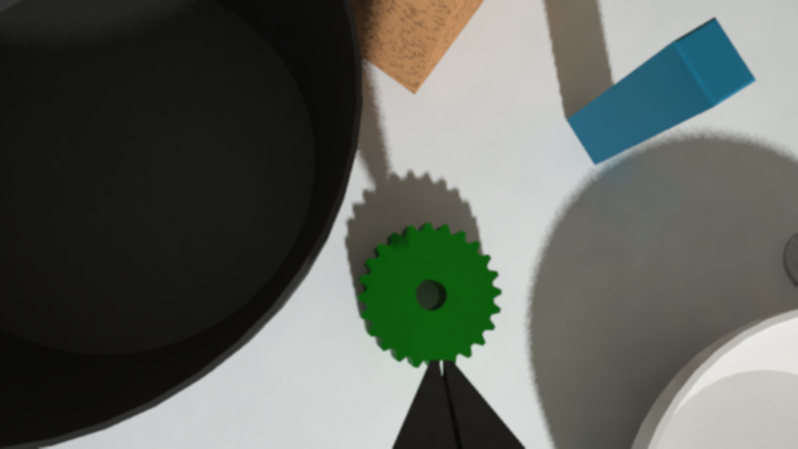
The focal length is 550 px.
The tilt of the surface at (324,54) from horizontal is 80°.
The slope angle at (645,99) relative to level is 90°.
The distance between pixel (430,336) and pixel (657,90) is 9.5 centimeters.
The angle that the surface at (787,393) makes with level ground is 0°.
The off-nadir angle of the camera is 11°.
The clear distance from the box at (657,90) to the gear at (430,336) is 5.4 centimeters.
